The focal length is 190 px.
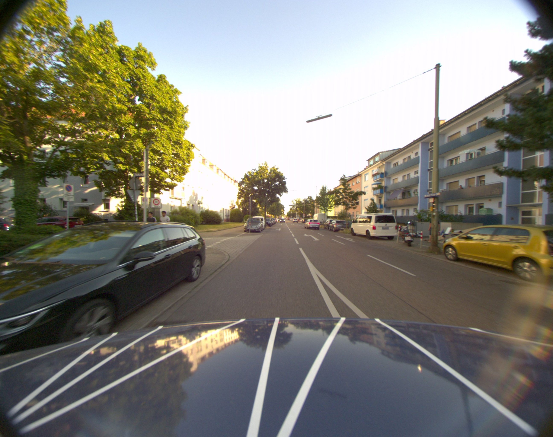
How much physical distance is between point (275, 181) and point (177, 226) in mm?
16507

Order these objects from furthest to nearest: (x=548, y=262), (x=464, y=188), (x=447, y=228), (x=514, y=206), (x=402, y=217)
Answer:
(x=402, y=217) > (x=464, y=188) > (x=514, y=206) > (x=447, y=228) > (x=548, y=262)

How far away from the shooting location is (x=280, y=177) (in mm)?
27280

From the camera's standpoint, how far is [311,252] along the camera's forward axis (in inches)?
364

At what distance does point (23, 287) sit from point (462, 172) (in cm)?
2888

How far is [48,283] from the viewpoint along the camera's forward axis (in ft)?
7.23

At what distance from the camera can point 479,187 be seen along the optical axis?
18.3 m

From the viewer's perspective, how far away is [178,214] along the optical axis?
24.1 metres

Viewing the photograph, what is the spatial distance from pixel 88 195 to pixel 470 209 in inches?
1667

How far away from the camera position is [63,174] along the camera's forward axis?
10.1m

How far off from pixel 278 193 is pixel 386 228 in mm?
16533

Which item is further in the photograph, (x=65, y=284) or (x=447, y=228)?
(x=447, y=228)

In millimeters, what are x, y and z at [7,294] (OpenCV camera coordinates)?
(-2755, 757, 1980)

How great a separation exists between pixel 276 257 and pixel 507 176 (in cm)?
1175

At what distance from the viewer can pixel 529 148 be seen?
23.1ft

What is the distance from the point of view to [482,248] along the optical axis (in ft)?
20.6

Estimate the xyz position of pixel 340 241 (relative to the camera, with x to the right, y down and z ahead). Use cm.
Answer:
(456, 152, 1417)

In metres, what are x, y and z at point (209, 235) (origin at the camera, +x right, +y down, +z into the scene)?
(-6.13, 1.30, 17.44)

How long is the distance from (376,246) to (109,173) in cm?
2094

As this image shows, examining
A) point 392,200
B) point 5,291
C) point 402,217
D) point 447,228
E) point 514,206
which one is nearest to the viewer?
point 5,291

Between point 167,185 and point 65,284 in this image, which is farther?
point 167,185

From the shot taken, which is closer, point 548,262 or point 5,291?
point 5,291

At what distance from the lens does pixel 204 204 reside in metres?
35.1
